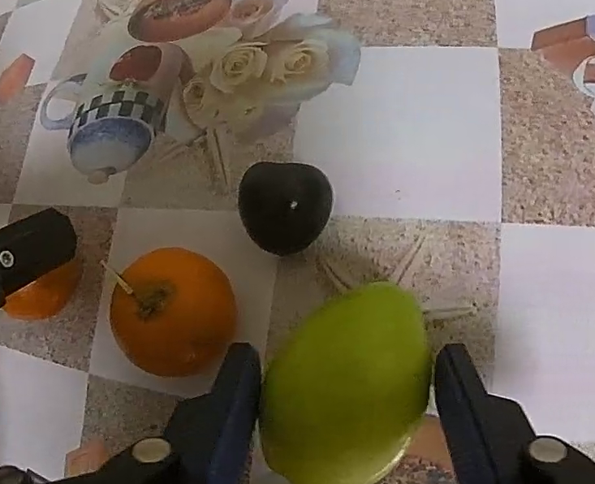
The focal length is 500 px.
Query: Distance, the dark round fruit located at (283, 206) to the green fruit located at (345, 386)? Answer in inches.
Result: 2.1 in
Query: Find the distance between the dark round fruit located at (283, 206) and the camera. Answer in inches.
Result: 5.2 in
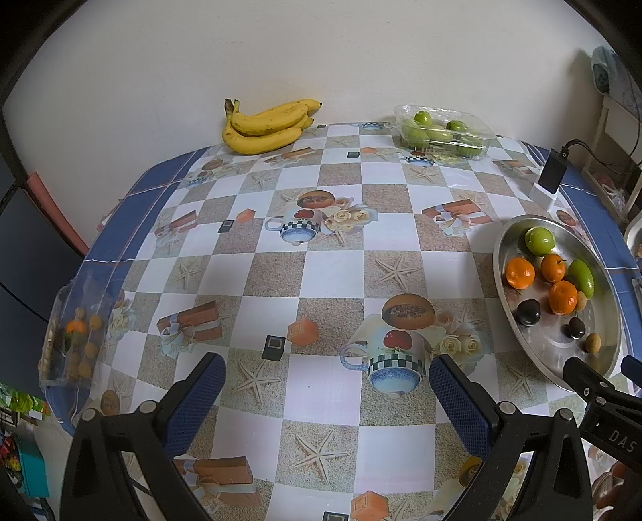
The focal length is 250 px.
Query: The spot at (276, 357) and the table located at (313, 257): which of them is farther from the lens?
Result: the table located at (313, 257)
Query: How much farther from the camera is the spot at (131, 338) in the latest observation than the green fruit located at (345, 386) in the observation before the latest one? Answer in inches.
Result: 5.9 in
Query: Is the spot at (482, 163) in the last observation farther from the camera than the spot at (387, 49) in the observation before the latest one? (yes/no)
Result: yes
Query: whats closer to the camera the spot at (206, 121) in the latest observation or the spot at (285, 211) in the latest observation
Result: the spot at (285, 211) in the latest observation
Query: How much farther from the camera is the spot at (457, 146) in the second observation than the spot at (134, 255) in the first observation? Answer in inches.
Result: 6.8 in
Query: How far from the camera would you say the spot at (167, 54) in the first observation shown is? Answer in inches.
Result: 7.4 in
